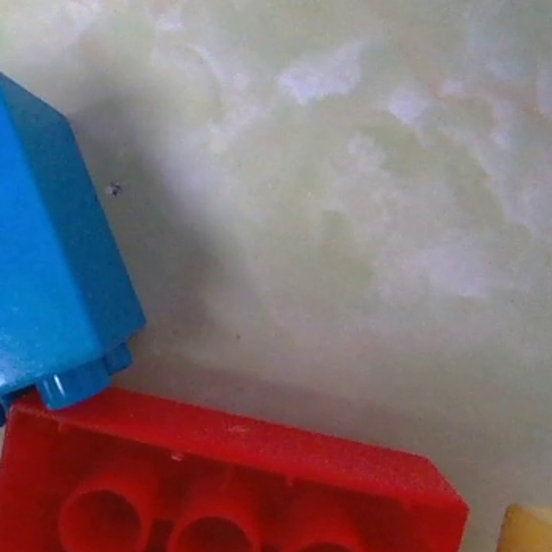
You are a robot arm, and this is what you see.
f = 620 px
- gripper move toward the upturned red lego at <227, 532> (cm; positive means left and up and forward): (-0.1, 0.3, -0.1)
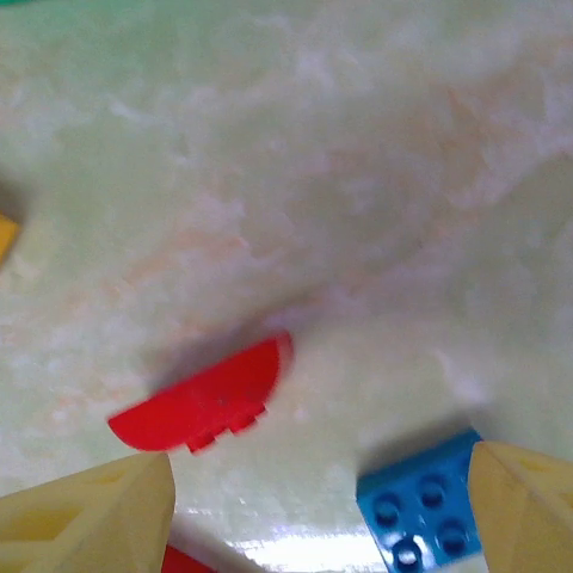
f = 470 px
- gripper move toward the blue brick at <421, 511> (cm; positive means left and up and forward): (-3.5, -6.0, 3.9)
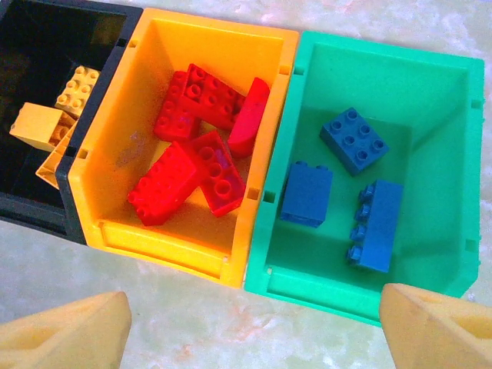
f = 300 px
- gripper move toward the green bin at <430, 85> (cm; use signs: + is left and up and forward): (-12.7, 4.8, 15.1)
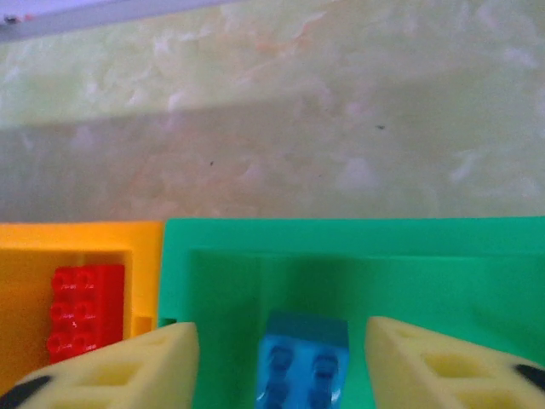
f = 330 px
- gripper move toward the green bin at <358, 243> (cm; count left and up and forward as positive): (-2.2, 2.3, 1.1)
